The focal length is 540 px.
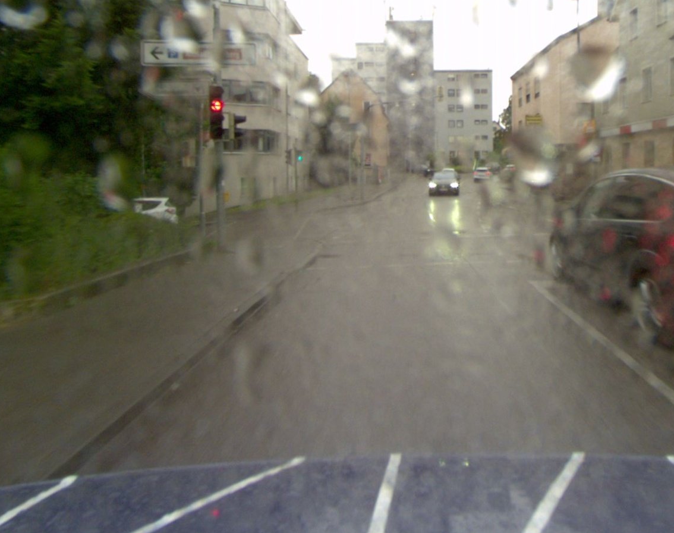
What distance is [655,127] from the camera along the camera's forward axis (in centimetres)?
1903

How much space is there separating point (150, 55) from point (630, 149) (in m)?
20.8

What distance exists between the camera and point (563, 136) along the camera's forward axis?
3090 cm

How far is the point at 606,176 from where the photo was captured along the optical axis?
2501cm

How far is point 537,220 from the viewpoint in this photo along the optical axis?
1832 centimetres

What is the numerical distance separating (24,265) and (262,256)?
5935 millimetres

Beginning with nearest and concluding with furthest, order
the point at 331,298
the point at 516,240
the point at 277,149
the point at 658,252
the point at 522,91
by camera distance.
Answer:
1. the point at 658,252
2. the point at 331,298
3. the point at 516,240
4. the point at 277,149
5. the point at 522,91

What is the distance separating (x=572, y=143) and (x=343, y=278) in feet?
88.1

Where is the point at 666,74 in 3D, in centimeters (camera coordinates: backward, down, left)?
(-1816, -709, -1238)

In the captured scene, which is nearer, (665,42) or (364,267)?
(364,267)

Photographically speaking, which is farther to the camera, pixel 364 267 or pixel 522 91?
pixel 522 91

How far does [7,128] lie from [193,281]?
6.55m

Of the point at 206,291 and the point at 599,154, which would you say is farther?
the point at 599,154

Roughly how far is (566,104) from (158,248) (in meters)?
27.8

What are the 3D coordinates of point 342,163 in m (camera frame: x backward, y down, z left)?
(-44.80, -8.62, -0.69)

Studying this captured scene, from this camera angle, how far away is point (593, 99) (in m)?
24.8

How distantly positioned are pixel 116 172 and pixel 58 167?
143 cm

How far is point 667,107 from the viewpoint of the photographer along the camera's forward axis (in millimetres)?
18298

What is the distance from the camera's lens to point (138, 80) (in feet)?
42.5

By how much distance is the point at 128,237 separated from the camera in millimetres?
10427

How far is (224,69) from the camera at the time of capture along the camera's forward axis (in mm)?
10737

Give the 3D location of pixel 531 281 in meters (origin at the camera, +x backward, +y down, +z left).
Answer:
(-8.36, 0.23, -3.11)

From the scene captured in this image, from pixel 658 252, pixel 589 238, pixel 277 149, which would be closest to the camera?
pixel 658 252
